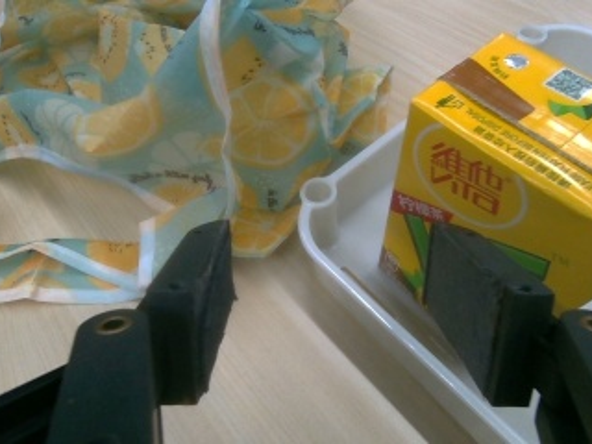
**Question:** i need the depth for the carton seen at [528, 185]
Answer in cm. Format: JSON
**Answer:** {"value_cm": 9.5}

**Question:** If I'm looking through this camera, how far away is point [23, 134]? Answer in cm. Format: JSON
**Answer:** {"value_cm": 20.8}

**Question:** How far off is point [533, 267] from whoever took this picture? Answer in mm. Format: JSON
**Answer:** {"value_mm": 92}

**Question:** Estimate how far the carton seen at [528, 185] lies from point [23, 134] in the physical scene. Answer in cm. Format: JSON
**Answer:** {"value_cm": 23.2}

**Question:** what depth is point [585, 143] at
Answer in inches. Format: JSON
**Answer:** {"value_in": 3.8}

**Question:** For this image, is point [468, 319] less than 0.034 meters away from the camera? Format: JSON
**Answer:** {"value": false}

